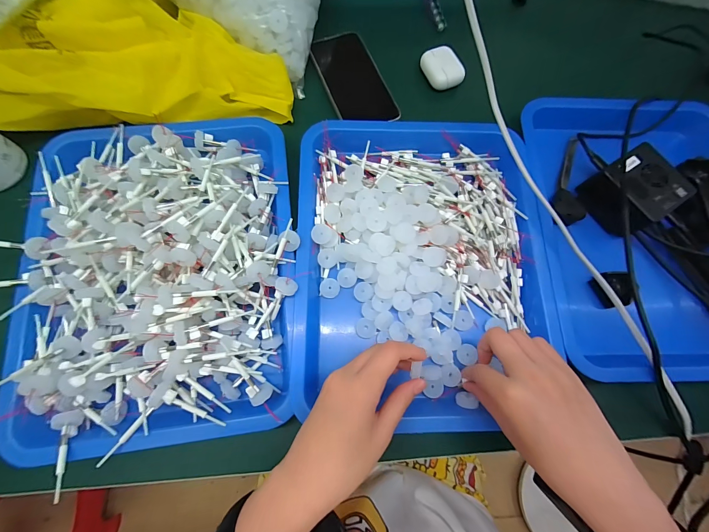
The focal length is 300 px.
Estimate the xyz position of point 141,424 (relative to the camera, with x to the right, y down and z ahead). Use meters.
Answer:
(-0.185, 0.138, 0.263)

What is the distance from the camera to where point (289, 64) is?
0.376m

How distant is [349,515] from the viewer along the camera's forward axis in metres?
0.329

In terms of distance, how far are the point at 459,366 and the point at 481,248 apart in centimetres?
12.5

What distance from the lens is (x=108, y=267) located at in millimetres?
287

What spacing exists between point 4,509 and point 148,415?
4.039 feet

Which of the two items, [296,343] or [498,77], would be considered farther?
[498,77]

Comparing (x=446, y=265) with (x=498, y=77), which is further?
(x=498, y=77)

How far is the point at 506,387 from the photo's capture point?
22.7 centimetres

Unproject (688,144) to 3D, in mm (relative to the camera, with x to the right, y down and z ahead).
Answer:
(428, -156, 387)

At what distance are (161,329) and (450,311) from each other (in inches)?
10.91

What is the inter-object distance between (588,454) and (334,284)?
23.9 cm

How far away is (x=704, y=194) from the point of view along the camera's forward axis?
36.1 centimetres

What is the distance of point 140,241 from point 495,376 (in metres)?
0.323

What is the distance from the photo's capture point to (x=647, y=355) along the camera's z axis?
0.945 ft

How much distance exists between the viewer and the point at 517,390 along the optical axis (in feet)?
0.731

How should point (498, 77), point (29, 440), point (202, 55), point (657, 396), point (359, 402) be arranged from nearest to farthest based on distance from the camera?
1. point (359, 402)
2. point (29, 440)
3. point (657, 396)
4. point (202, 55)
5. point (498, 77)

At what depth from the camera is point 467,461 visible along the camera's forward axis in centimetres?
46.8

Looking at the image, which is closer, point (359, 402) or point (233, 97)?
point (359, 402)

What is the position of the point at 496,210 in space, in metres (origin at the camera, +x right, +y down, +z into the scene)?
(0.158, -0.061, 0.336)

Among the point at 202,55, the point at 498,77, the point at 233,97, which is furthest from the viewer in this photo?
the point at 498,77

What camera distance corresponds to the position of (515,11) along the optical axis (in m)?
0.471

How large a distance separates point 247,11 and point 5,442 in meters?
0.476
